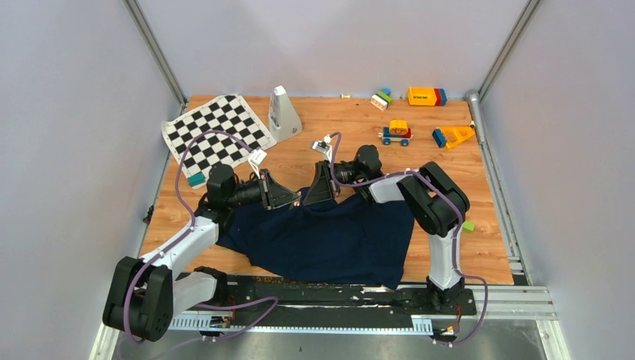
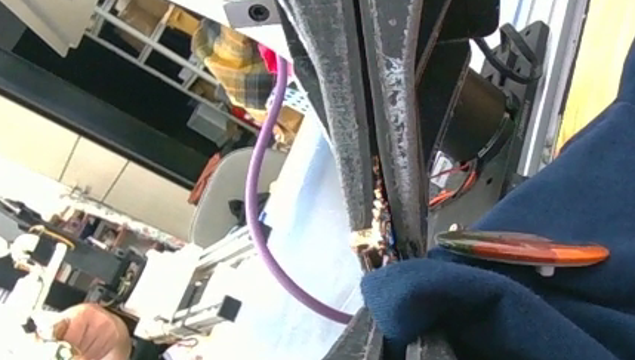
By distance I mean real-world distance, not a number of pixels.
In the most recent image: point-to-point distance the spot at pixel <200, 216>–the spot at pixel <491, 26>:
56.4 inches
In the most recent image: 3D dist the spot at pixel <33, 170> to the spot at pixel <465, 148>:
169.7 inches
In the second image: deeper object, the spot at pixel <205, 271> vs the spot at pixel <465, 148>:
The spot at pixel <205, 271>
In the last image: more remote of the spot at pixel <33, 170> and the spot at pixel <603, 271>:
The spot at pixel <33, 170>
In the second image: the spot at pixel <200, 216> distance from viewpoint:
61.8 inches
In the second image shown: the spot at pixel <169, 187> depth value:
171.1 inches
